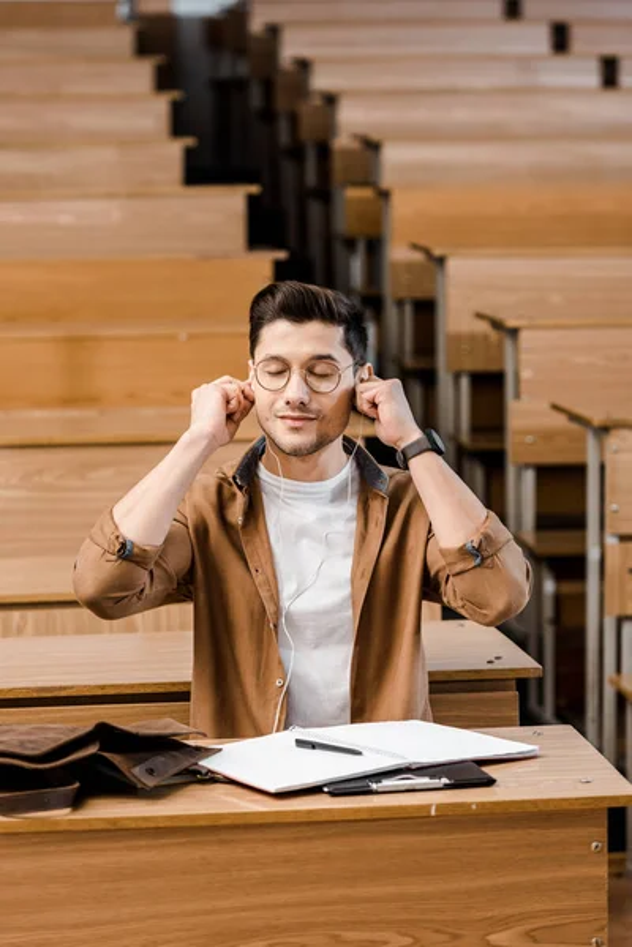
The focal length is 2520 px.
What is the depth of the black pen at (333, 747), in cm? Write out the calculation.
Opposite edges: (294, 742), (361, 751)
Physical size across the line of sight ≈ 8.3 cm
Apparent size = sqrt((361 - 294)^2 + (751 - 742)^2) = 68 px
Distance = focal length * physical size / apparent size = 2520 * 8.3 / 68 = 307.6 cm
